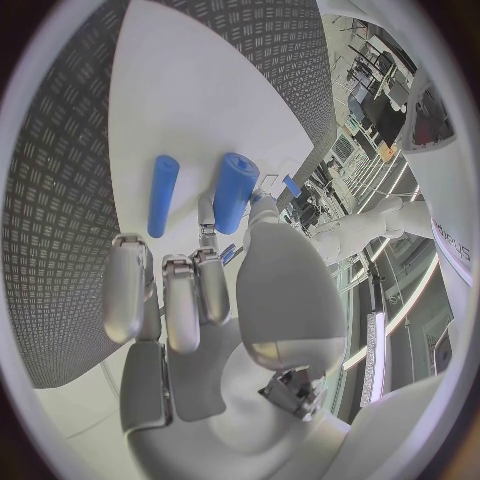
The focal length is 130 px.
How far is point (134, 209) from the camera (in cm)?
8.1
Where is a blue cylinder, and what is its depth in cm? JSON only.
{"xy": [165, 170], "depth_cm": 6.4}
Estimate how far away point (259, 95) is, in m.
0.084
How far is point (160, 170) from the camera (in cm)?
6.3
